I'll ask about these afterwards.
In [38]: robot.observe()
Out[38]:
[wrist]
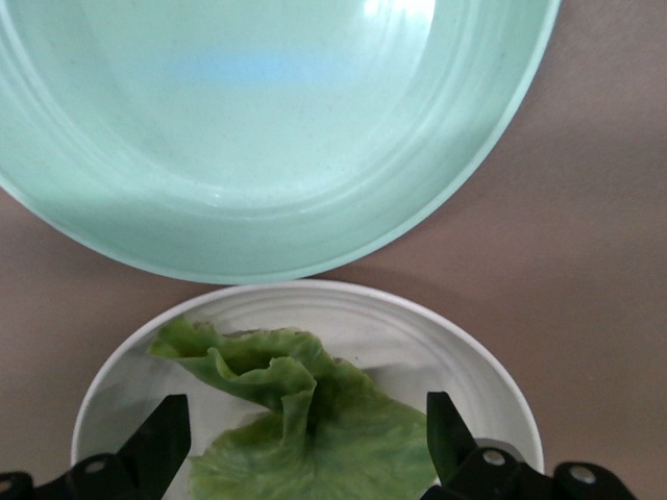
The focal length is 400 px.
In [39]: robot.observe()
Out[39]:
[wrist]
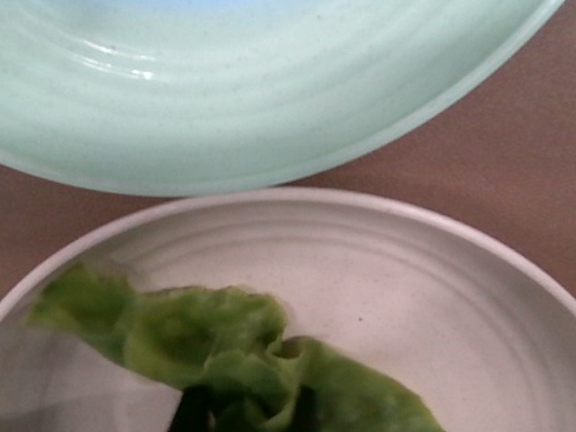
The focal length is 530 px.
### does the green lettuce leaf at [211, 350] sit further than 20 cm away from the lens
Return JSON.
{"answer": false}

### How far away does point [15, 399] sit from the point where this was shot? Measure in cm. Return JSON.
{"answer_cm": 14.6}

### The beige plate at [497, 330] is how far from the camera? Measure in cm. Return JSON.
{"answer_cm": 14.6}

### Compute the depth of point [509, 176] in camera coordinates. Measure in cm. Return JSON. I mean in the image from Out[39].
{"answer_cm": 13.4}

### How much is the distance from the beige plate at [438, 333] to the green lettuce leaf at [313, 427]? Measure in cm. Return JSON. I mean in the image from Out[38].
{"answer_cm": 6.5}

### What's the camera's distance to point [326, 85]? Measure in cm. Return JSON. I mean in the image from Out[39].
{"answer_cm": 12.1}

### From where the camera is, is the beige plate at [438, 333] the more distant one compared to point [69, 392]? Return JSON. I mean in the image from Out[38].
{"answer": false}

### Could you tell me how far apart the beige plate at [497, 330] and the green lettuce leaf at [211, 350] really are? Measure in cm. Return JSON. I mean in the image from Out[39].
{"answer_cm": 7.9}

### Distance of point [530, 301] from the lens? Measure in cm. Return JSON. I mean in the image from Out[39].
{"answer_cm": 13.8}

